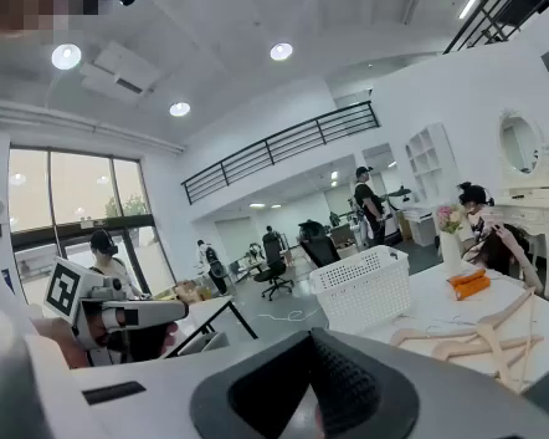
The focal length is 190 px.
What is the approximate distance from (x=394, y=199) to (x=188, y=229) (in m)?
5.85

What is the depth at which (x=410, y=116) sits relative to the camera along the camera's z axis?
2.64m

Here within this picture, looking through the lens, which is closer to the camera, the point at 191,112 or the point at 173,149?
the point at 191,112

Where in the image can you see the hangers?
[487, 335]

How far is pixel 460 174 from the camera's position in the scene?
1831mm

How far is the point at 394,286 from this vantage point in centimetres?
51.6

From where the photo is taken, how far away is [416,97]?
2245mm

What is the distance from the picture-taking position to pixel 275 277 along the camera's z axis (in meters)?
3.51

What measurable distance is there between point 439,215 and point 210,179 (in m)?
6.00

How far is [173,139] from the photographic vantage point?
588.0 centimetres

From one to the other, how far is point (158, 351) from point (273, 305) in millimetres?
3029

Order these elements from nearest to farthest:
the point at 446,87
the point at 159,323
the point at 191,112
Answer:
the point at 159,323, the point at 446,87, the point at 191,112

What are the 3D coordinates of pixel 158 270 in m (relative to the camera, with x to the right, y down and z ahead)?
(-3.178, 1.293, 4.732)

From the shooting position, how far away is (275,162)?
5094 millimetres

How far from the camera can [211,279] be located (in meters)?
4.93

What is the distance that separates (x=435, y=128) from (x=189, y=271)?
652.9 centimetres

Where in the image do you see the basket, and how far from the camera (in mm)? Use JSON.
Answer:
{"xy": [367, 282], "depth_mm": 527}

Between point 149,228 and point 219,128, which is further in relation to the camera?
point 219,128

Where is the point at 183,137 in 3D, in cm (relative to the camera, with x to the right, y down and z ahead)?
(-305.7, -269.9, 592.6)
